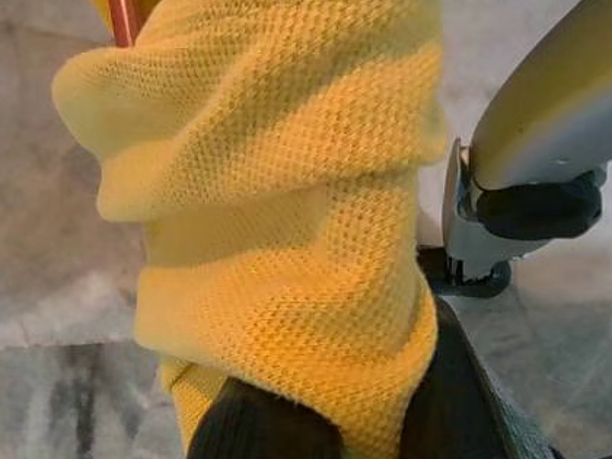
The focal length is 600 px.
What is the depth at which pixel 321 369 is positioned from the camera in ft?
0.205

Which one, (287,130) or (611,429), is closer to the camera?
(287,130)

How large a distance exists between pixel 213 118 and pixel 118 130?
0.031 metres

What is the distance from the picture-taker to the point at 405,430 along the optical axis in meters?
0.063

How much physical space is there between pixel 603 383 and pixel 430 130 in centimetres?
76.1

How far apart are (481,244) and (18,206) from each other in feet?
1.925

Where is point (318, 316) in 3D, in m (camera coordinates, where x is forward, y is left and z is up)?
(0.064, -0.001, -0.010)

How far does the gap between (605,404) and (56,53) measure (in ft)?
2.861

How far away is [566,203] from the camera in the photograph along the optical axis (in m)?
0.394

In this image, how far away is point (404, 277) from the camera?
66 millimetres

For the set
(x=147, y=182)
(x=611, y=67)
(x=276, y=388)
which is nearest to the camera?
(x=276, y=388)

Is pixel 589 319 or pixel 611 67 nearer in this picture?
pixel 611 67

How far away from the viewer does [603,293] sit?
2.444 ft

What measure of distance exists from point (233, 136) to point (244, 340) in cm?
2.4

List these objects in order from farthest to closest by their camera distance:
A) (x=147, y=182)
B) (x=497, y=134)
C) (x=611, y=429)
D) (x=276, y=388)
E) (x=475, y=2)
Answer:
1. (x=475, y=2)
2. (x=611, y=429)
3. (x=497, y=134)
4. (x=147, y=182)
5. (x=276, y=388)

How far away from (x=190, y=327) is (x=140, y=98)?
0.109 feet

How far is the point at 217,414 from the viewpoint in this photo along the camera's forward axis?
0.064m

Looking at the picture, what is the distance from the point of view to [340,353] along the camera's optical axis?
0.207 ft

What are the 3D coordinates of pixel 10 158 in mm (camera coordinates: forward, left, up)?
(789, 394, 95)

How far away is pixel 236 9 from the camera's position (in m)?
0.068

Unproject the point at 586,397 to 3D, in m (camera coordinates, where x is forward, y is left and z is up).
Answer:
(0.706, -0.344, -0.206)

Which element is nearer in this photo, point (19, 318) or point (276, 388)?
point (276, 388)

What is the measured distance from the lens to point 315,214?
0.067 metres
